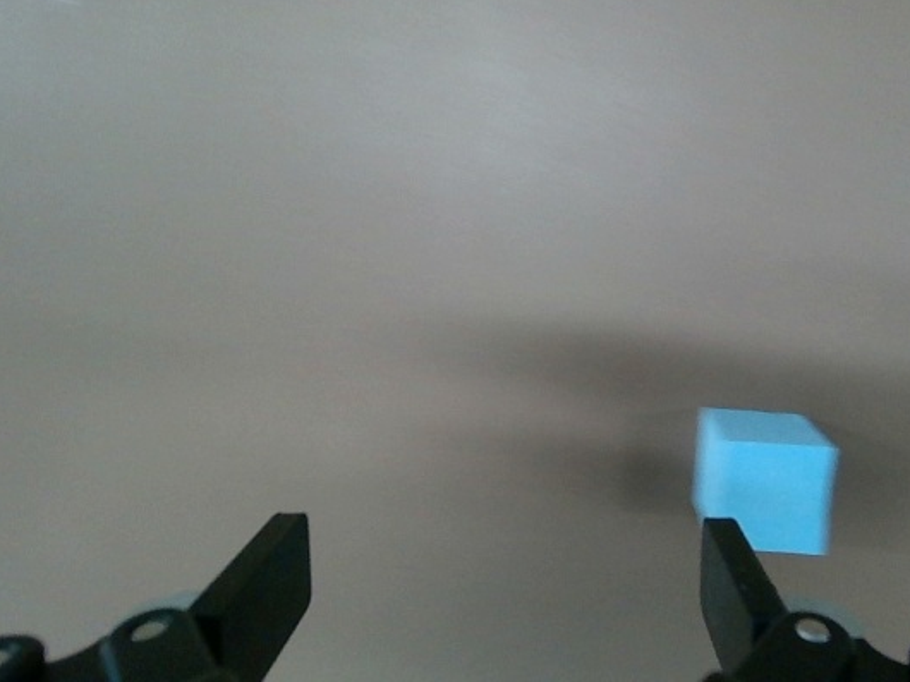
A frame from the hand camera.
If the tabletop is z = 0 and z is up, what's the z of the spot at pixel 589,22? About 0.000 meters.
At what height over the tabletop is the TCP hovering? About 0.244 meters.
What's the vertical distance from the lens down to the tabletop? About 0.398 meters.
